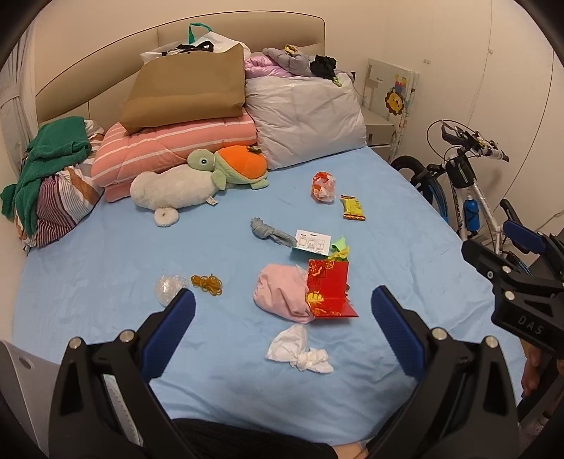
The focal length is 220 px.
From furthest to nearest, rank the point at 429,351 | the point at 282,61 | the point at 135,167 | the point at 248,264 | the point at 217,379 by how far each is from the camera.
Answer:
the point at 282,61, the point at 135,167, the point at 248,264, the point at 217,379, the point at 429,351

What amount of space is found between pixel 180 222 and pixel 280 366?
0.46 m

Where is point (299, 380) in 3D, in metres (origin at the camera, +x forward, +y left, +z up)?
(0.333, -0.029, -0.279)

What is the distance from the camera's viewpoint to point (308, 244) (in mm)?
537

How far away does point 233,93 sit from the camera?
56.7cm

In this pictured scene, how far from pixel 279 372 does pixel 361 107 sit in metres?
1.65

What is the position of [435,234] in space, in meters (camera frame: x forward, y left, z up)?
(0.569, -0.482, -0.016)

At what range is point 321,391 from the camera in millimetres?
318

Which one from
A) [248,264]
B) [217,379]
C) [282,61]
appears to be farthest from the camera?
[282,61]

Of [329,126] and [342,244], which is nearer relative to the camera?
[342,244]

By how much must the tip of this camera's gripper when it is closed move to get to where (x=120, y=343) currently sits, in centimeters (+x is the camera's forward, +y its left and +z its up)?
(-7.1, 6.5, -1.1)

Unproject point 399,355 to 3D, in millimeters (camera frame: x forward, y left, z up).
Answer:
(78, -54, -58)

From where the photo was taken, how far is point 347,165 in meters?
0.77

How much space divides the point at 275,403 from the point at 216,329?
0.619ft

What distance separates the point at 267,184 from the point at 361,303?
44.4 cm

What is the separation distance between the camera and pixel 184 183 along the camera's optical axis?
0.56 metres

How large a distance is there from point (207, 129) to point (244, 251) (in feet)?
1.34

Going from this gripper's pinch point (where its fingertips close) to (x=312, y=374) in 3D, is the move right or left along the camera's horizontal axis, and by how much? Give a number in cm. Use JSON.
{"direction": "right", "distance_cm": 5.5}

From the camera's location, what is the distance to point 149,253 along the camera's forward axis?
50.0cm

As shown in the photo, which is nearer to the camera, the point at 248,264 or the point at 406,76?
the point at 248,264

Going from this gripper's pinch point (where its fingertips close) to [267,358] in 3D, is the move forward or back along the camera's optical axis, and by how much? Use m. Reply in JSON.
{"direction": "forward", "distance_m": 0.230}

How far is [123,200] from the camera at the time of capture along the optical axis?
63.8cm

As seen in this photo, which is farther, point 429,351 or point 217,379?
point 217,379

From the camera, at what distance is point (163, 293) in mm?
381

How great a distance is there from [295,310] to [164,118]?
657 millimetres

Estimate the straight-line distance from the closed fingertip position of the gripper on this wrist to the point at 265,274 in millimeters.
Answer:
296

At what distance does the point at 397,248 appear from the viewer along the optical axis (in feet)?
1.75
